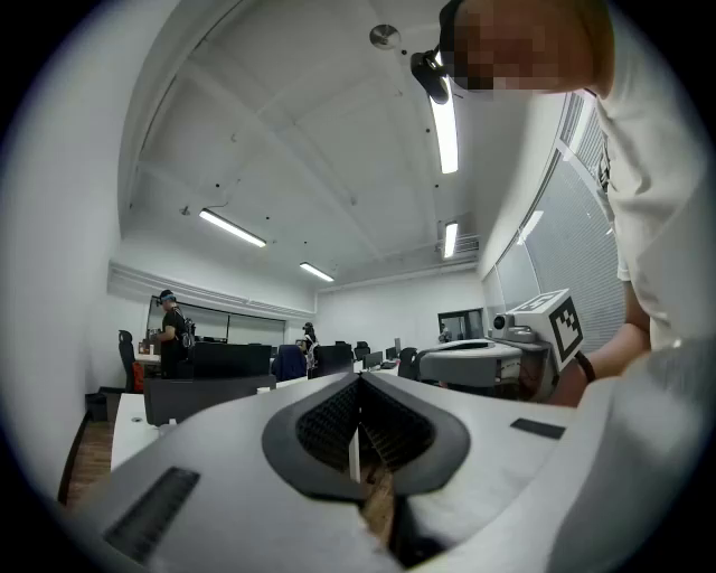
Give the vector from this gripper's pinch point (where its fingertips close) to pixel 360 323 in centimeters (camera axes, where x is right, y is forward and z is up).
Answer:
(4.6, 474.6, -111.6)

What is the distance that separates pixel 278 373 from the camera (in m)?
1.869

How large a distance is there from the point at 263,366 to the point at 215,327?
3.334 m

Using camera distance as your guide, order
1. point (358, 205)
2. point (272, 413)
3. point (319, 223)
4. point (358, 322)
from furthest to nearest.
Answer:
point (358, 322) > point (319, 223) > point (358, 205) > point (272, 413)

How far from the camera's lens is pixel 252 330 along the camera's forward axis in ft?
13.584

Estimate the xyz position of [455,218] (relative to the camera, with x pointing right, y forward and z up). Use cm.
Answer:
(222.5, 342.1, 150.5)

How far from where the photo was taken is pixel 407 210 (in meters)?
3.200

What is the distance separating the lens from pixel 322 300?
562.6 centimetres

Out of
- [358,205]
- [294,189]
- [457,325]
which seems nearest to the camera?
[294,189]

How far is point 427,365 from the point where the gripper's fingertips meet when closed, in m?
0.076

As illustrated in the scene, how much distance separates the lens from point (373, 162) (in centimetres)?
219.1

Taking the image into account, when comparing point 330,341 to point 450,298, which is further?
point 330,341

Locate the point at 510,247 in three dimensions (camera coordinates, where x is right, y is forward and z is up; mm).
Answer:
(2218, 1947, 532)

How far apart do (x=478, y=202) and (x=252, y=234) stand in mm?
4267

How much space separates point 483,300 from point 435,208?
2.512m

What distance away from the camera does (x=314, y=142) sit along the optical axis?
1.822 m

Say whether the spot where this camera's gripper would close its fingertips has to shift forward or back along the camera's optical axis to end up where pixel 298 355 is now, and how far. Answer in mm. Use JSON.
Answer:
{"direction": "forward", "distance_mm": 2113}

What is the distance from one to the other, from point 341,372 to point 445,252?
2.930 metres

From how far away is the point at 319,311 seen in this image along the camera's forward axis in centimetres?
555.3

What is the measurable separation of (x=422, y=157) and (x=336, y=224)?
6.788 feet

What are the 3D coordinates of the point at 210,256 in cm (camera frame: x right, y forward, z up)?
(-333.9, 306.2, 61.8)

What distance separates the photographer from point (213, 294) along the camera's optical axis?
278.3cm

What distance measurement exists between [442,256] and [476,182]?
1953 millimetres

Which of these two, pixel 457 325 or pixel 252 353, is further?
pixel 457 325

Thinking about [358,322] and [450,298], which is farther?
[358,322]

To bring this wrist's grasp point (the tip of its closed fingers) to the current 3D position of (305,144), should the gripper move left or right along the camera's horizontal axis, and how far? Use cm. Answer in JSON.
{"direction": "left", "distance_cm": 71.9}

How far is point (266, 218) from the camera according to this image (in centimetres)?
303.2
